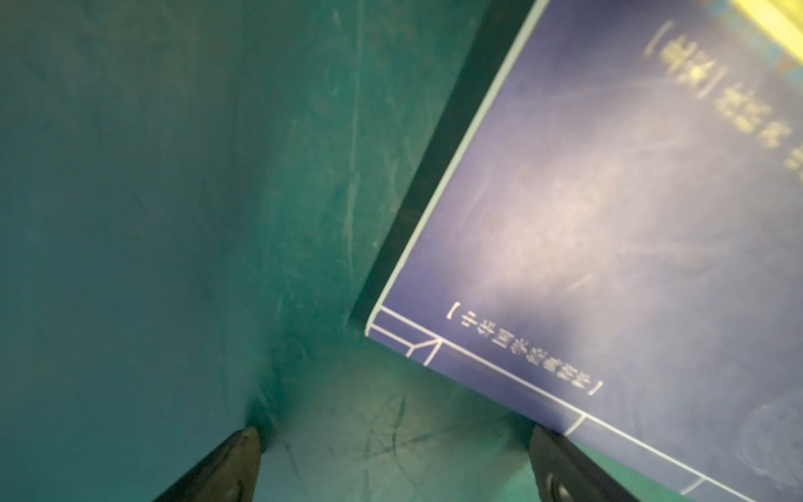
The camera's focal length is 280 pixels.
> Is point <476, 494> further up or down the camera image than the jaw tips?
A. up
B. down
B
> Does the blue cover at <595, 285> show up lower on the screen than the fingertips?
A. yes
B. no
B
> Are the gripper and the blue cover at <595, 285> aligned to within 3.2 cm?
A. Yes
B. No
B
